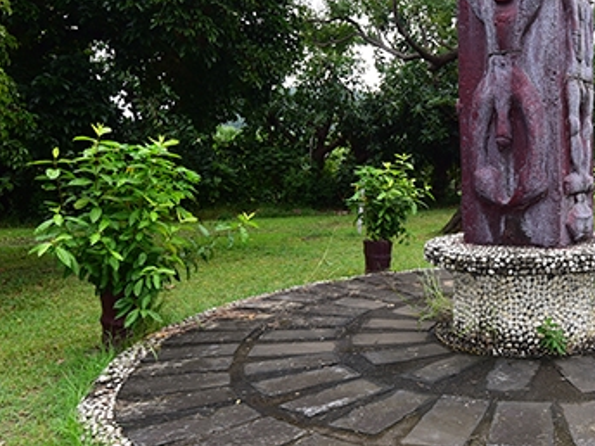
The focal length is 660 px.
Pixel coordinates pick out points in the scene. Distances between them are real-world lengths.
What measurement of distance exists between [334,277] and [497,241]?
2895 mm

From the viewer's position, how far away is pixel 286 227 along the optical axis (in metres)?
11.5

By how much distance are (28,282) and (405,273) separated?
366cm

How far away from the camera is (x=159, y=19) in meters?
6.67

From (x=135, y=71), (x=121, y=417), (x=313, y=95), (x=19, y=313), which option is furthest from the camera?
(x=313, y=95)

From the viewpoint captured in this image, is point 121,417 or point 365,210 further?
point 365,210

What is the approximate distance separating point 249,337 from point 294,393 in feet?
3.37

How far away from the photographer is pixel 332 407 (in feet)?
9.46

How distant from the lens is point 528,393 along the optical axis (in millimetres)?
2768

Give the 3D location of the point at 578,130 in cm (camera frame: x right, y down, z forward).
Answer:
(154, -51, 343)

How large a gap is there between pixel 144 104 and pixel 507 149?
869 centimetres

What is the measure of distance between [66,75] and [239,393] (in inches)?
224

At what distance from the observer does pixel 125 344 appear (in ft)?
14.2

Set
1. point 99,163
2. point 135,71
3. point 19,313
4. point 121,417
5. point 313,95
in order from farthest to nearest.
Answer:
1. point 313,95
2. point 135,71
3. point 19,313
4. point 99,163
5. point 121,417

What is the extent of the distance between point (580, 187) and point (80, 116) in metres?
5.87

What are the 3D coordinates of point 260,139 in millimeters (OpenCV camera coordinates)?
(-731, -1914, 15744)

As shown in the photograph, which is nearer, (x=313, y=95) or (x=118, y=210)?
(x=118, y=210)

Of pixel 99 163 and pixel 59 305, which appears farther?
pixel 59 305

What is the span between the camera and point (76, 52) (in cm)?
802

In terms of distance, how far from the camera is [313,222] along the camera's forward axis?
12.2 metres

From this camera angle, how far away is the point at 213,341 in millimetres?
4113

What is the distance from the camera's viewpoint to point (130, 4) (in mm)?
6712

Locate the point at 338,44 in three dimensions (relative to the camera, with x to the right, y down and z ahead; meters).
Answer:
(0.60, -2.53, 9.48)
